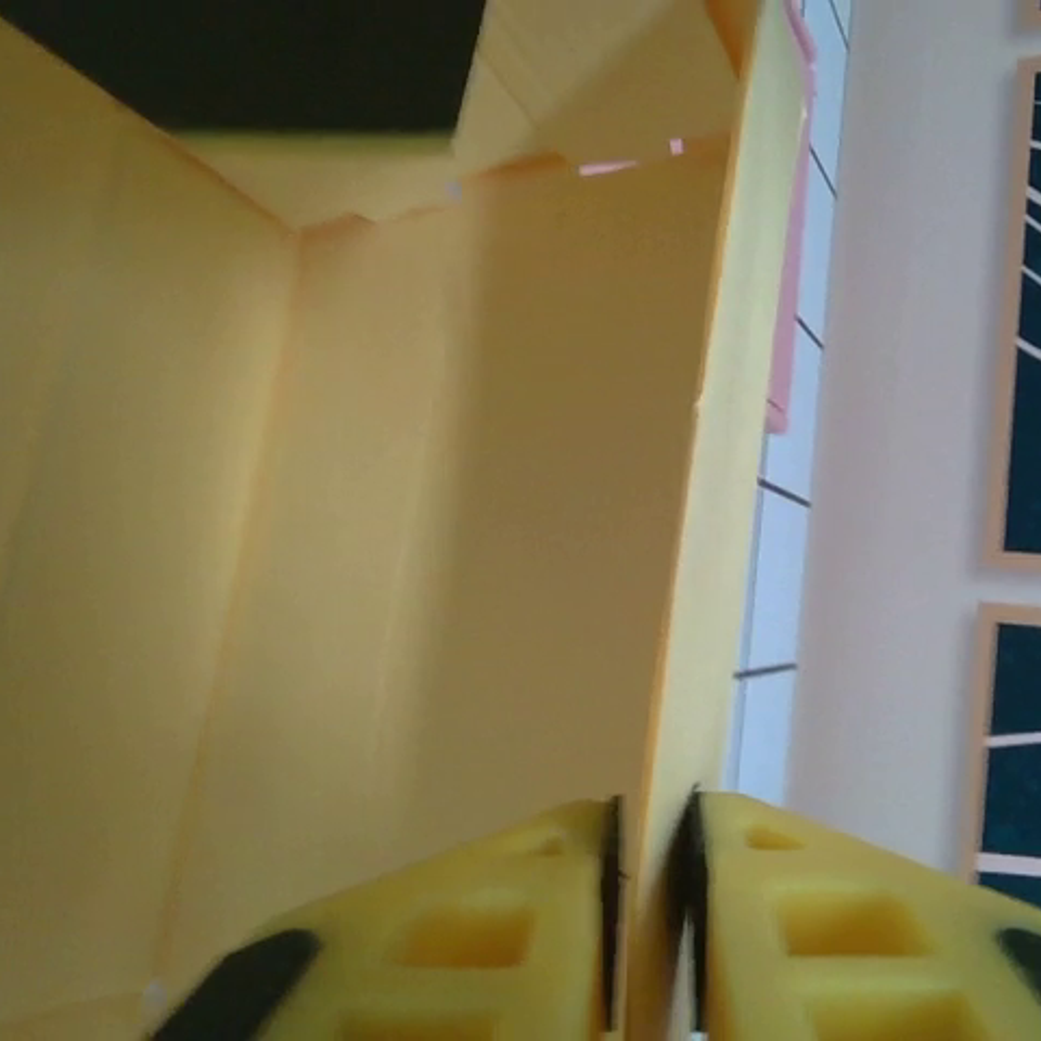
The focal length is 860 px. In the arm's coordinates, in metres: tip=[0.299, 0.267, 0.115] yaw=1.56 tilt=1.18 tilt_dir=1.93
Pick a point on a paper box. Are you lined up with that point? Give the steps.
Paper box: pixel (443, 545)
Where the gripper would land if lowered vertically: (60, 722)
Error right in the image ~ 0.046 m
Error up in the image ~ 0.023 m
Image right, in the arm's axes = (cos(yaw), sin(yaw)) = (cos(1.56), sin(1.56)) = (0.011, 1.000)
Image up, in the arm's axes = (-sin(yaw), cos(yaw)) = (-1.000, 0.011)
Move = error right * image right + error up * image up = 0.046 * (0.011, 1.000) + 0.023 * (-1.000, 0.011) = (-0.022, 0.046) m
New position = tip + move = (0.299, 0.267) + (-0.022, 0.046) = (0.277, 0.313) m
Distance to move = sqrt((-0.022)**2 + 0.046**2) = 0.051 m
Lined up (within 0.02 m)? 0.051 >= 0.02, so no
